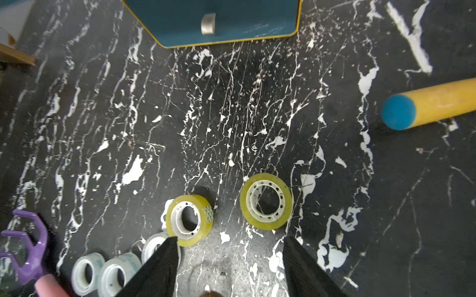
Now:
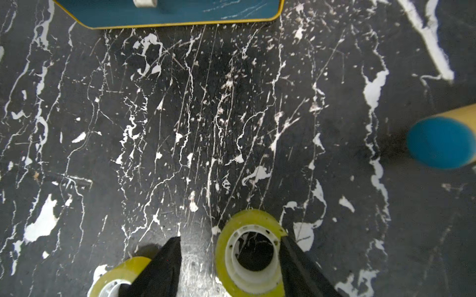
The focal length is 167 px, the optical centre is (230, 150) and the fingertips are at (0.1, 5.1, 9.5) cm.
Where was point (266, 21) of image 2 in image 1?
[287, 36]
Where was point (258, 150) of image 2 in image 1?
[278, 125]
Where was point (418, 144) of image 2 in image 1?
[386, 114]
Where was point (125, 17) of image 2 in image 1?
[190, 39]
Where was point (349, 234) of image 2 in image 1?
[341, 183]
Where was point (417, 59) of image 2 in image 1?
[402, 57]
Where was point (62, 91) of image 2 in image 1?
[146, 89]
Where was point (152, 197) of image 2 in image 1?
[204, 157]
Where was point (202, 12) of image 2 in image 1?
[242, 33]
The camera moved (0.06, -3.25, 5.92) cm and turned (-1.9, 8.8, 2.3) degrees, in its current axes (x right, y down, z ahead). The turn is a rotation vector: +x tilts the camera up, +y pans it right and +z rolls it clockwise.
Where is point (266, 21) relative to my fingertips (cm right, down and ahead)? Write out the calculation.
Match in image 1: (287, 36)
Lens distortion: small
Without the rotation = (287, 36) rotated by (1.9, -8.8, -2.3) degrees = (256, 31)
Shift in x = 256 − 266 = -10 px
Pixels from centre = 256 − 230 = 26 px
Depth = (focal length × move right − pixels from centre × move ahead) / shift = (167 × 0.06 − 26 × 5.92) / (-10) = (10.02 − 153.92) / (-10) = -143.9 / (-10) = 14.4 cm
Right of the camera ≈ 3.1 cm
Down from the camera ≈ -10.5 cm
Offset = (right, down, depth) − fingertips = (3.1, -10.5, 14.4) − (0.1, 5.1, 9.5) = (3.0, -15.6, 4.9) cm
Between the fingers? no
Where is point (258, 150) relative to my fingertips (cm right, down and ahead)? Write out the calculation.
Match in image 1: (278, 125)
Lens distortion: small, but non-square pixels can throw off triangulation
Estimated depth ≈ 12.6 cm
Right of the camera = (x − centre x) × depth / focal length = (258 − 230) × 12.6 / 167 = 2.1 cm
Down from the camera = (y − centre y) × depth / focal length = (150 − 150) × 12.6 / 167 = 0.0 cm
Offset = (right, down, depth) − fingertips = (2.1, 0.0, 12.6) − (0.1, 5.1, 9.5) = (2.0, -5.1, 3.1) cm
Between the fingers? no
